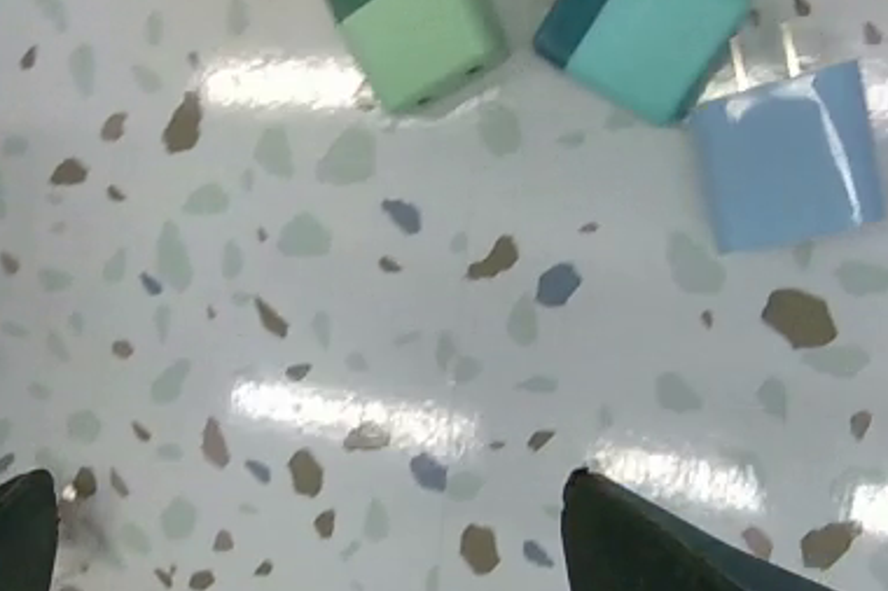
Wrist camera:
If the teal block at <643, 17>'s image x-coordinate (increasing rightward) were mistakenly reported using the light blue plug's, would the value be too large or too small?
Too large

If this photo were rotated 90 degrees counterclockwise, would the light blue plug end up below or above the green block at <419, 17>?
Above

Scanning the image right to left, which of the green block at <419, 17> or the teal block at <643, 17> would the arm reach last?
The green block

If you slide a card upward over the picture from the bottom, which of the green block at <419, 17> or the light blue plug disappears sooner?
The light blue plug

